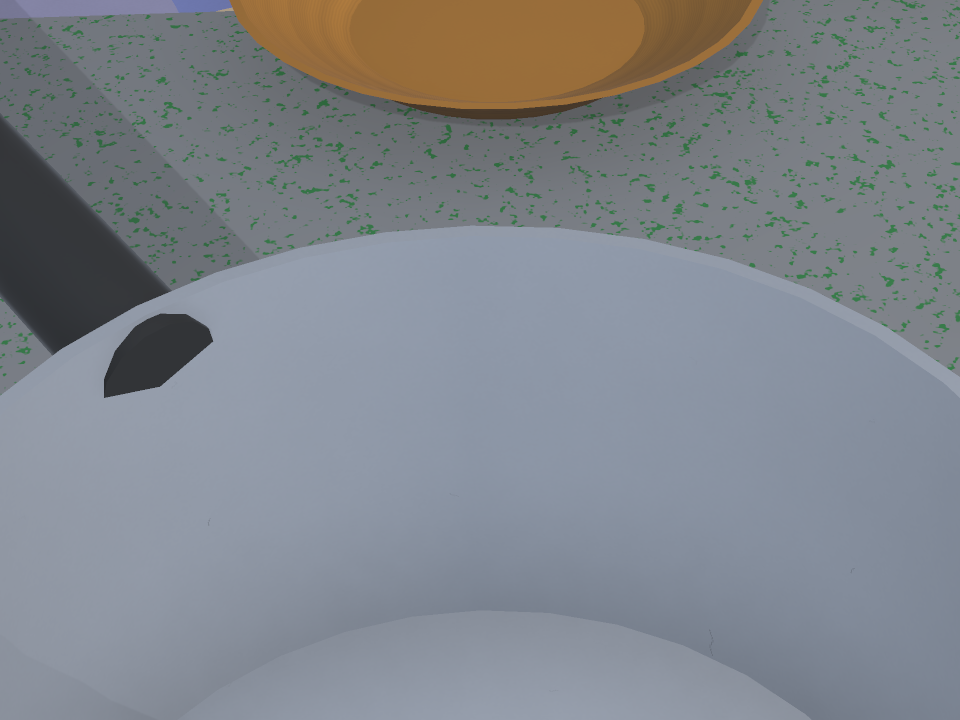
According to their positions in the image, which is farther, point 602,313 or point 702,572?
point 702,572

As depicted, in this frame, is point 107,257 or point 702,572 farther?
point 702,572

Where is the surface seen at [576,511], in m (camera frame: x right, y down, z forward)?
(0.018, 0.029, 0.338)

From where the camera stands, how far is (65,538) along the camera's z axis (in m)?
0.292

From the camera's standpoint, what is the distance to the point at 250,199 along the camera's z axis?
47.7cm

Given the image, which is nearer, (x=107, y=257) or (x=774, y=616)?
(x=107, y=257)

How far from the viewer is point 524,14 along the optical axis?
54.3 cm

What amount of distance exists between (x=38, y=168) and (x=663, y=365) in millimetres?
114

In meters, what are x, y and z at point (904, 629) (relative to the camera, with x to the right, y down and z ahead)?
(0.072, 0.046, 0.301)

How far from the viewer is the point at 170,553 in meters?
0.316

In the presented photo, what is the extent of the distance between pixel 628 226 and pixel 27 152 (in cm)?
19.3

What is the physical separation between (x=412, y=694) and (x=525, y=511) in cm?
4.1

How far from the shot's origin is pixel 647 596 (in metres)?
0.346

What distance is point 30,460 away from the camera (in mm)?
278

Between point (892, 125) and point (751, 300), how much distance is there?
22.6 centimetres

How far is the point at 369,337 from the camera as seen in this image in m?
0.312

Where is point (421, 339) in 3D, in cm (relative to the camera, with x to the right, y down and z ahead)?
(-1.0, -0.4, 31.4)

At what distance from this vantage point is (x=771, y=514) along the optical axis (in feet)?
1.040

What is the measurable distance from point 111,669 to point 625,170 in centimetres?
22.6

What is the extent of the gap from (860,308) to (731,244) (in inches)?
1.55

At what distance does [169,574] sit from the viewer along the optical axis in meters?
0.318
